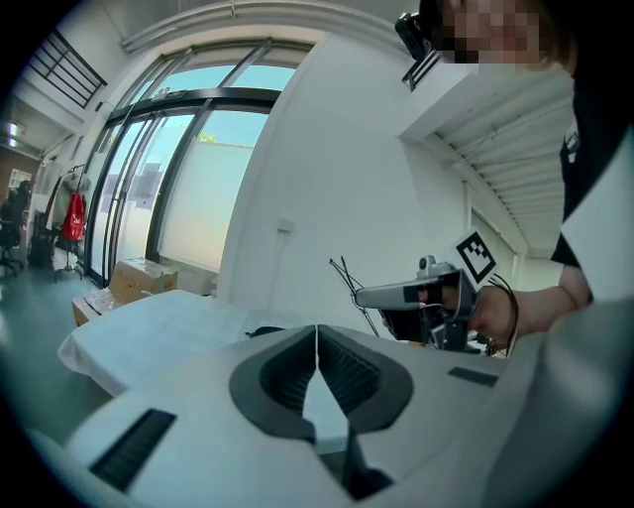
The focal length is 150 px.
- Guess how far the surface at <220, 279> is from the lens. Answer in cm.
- about 90.8 centimetres
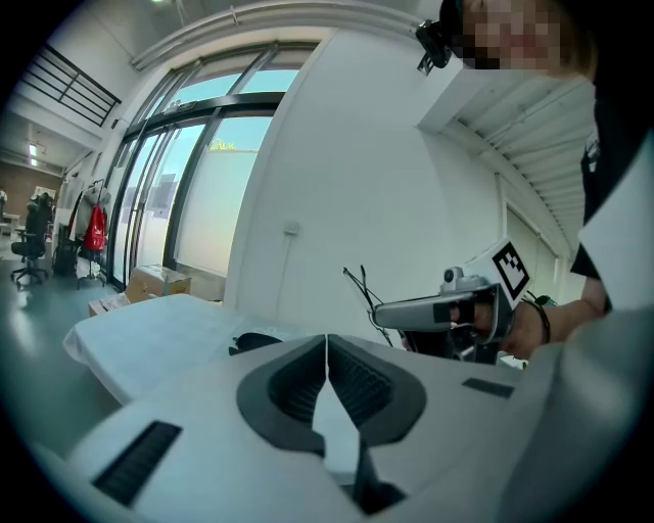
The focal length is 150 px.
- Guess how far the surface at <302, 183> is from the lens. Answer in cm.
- about 96.1 centimetres
